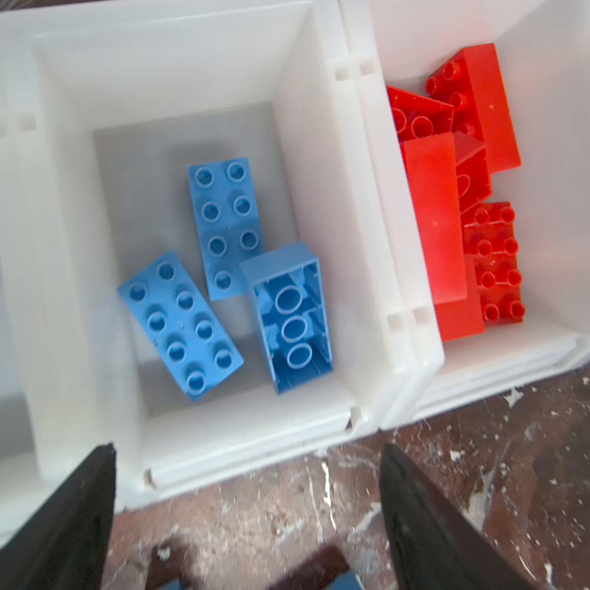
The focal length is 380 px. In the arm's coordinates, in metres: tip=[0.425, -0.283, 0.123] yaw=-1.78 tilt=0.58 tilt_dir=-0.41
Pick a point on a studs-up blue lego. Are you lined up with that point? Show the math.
Studs-up blue lego: at (161, 294)
Going straight down, the gripper lands at: (219, 387)
Error right in the picture ≈ -0.027 m
Error up in the picture ≈ 0.042 m
Picture right, in the arm's axes = (cos(yaw), sin(yaw)) = (cos(-1.78), sin(-1.78)) = (-0.208, -0.978)
Picture up, in the arm's axes = (-sin(yaw), cos(yaw)) = (0.978, -0.208)
Move = error right * picture right + error up * picture up = -0.027 * (-0.208, -0.978) + 0.042 * (0.978, -0.208) = (0.047, 0.018) m
Target = tip + move = (0.425, -0.283) + (0.047, 0.018) = (0.472, -0.265) m
Length of the move = sqrt(0.047^2 + 0.018^2) = 0.050 m
Lined up (within 0.02 m)? 0.050 >= 0.02, so no
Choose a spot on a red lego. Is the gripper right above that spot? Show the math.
Red lego: at (466, 83)
Going straight down, the gripper lands at: (219, 387)
Error right in the picture ≈ 0.131 m
Error up in the picture ≈ 0.145 m
Picture right, in the arm's axes = (cos(yaw), sin(yaw)) = (cos(-1.78), sin(-1.78)) = (-0.208, -0.978)
Picture up, in the arm's axes = (-sin(yaw), cos(yaw)) = (0.978, -0.208)
Move = error right * picture right + error up * picture up = 0.131 * (-0.208, -0.978) + 0.145 * (0.978, -0.208) = (0.115, -0.158) m
Target = tip + move = (0.425, -0.283) + (0.115, -0.158) = (0.540, -0.441) m
Length of the move = sqrt(0.115^2 + (-0.158)^2) = 0.195 m
Lined up (within 0.02 m)? 0.195 >= 0.02, so no
